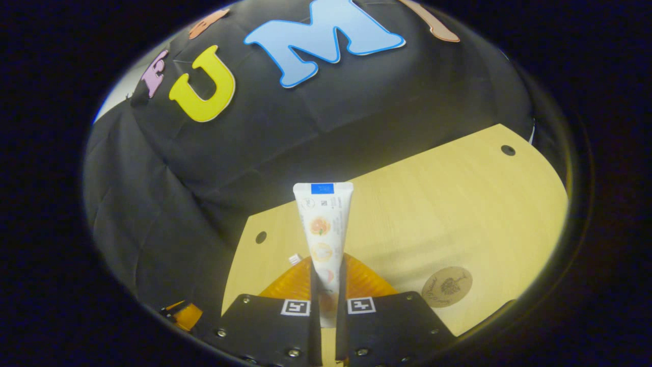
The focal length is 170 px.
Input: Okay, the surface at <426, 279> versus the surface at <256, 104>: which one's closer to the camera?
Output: Between the surface at <256, 104> and the surface at <426, 279>, the nearer to the camera turns out to be the surface at <426, 279>.
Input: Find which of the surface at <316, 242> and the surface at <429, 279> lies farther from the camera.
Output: In terms of distance to the camera, between the surface at <316, 242> and the surface at <429, 279> the larger belongs to the surface at <429, 279>.
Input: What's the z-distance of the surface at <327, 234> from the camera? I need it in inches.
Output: Measured from the camera, the surface at <327, 234> is 4.0 in away.
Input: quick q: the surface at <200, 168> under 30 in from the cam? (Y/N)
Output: Y
